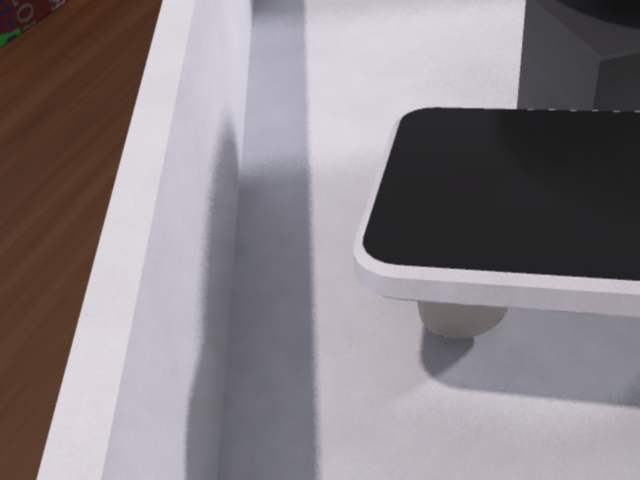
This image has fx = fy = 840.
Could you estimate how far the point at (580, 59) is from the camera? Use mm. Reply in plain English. The depth is 239 mm.
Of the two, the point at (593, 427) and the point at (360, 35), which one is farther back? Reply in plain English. Looks like the point at (360, 35).
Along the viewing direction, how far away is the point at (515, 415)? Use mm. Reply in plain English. Maybe 196 mm.
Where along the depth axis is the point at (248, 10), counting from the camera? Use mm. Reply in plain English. Somewhere near 349 mm.
